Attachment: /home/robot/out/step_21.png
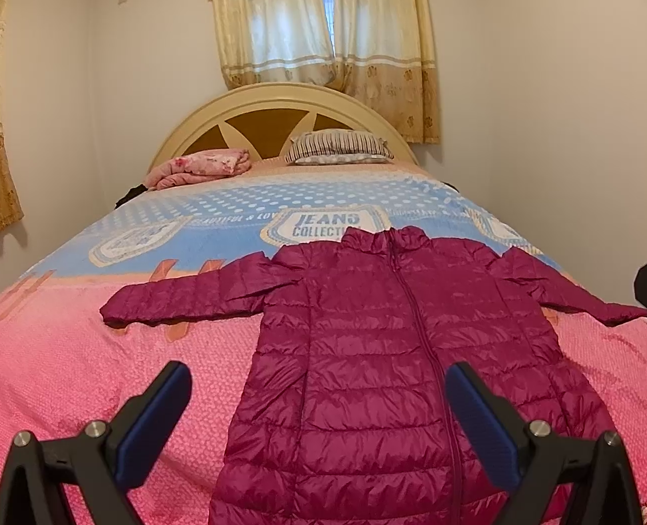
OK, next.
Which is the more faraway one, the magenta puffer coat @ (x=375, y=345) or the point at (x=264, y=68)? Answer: point at (x=264, y=68)
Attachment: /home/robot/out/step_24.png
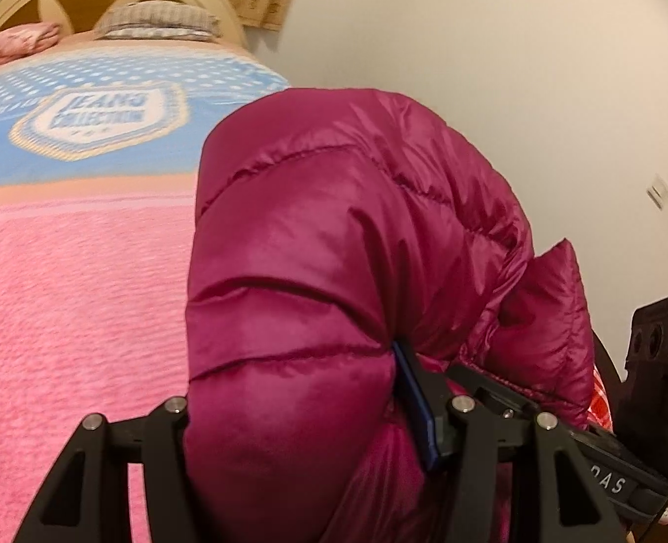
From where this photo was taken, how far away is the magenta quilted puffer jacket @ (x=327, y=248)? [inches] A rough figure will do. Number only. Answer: 3
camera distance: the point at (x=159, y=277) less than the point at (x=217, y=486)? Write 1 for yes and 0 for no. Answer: 0
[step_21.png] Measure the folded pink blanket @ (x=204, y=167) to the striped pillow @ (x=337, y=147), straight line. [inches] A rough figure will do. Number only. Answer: 29
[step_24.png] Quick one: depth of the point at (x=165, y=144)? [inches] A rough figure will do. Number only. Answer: 13
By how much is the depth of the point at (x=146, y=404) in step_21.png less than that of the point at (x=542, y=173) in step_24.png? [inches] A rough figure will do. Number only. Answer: 32
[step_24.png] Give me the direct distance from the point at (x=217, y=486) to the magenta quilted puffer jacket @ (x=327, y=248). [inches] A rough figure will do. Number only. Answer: 3
